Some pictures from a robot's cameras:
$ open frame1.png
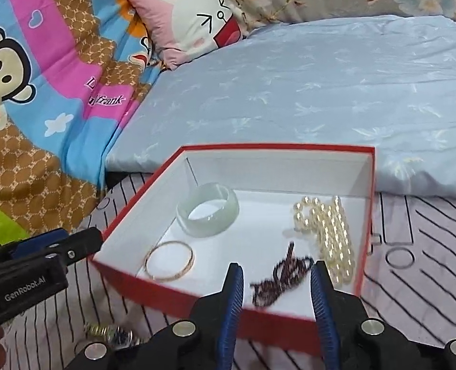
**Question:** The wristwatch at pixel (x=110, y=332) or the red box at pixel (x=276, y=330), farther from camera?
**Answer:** Depth comparison of the wristwatch at pixel (x=110, y=332) and the red box at pixel (x=276, y=330): the farther is the wristwatch.

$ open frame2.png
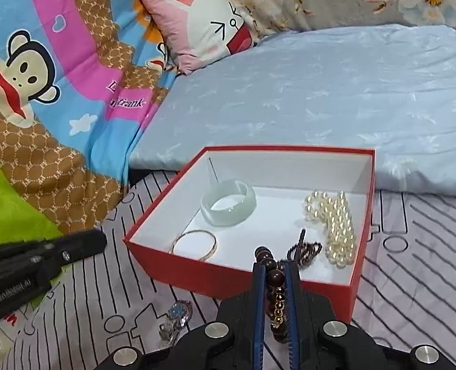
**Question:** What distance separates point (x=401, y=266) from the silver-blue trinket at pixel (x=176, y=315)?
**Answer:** The distance separating point (x=401, y=266) and the silver-blue trinket at pixel (x=176, y=315) is roughly 23 centimetres.

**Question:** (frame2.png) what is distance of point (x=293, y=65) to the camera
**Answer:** From the look of it, point (x=293, y=65) is 72 centimetres from the camera.

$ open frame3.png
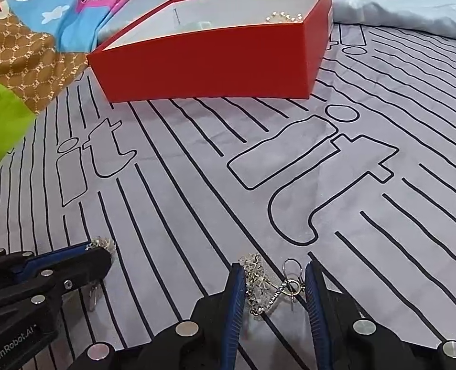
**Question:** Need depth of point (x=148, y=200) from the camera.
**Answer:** Looking through the camera, point (x=148, y=200) is about 20 centimetres away.

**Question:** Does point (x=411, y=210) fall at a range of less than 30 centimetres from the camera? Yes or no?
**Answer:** yes

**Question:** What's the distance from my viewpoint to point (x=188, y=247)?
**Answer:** Point (x=188, y=247) is at a depth of 17 centimetres.

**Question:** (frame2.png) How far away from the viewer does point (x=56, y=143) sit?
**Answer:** The estimated depth of point (x=56, y=143) from the camera is 51 centimetres.

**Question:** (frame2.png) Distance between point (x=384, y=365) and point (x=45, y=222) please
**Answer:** The distance from point (x=384, y=365) to point (x=45, y=222) is 53 centimetres.

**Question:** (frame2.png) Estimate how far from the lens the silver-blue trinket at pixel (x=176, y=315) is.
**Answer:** The silver-blue trinket at pixel (x=176, y=315) has a depth from the camera of 27 centimetres.

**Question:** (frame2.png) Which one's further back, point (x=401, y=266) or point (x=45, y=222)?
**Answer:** Looking at point (x=401, y=266) and point (x=45, y=222), the one further back is point (x=45, y=222).

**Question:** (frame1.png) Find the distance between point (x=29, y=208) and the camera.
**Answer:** Seen from the camera, point (x=29, y=208) lies at a depth of 43 centimetres.

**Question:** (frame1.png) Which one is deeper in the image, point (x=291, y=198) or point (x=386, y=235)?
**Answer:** Of point (x=386, y=235) and point (x=291, y=198), the more remote from the camera is point (x=291, y=198).

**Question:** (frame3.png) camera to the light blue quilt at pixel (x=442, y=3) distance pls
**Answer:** The light blue quilt at pixel (x=442, y=3) has a depth from the camera of 27 centimetres.

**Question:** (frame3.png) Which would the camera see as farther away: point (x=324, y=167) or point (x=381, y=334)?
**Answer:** Of point (x=324, y=167) and point (x=381, y=334), the more remote from the camera is point (x=324, y=167).

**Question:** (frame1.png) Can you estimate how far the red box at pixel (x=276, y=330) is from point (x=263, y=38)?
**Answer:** The distance separating point (x=263, y=38) and the red box at pixel (x=276, y=330) is roughly 91 centimetres.

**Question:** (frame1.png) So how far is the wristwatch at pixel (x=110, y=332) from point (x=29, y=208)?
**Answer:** The estimated distance from point (x=29, y=208) to the wristwatch at pixel (x=110, y=332) is 32 centimetres.

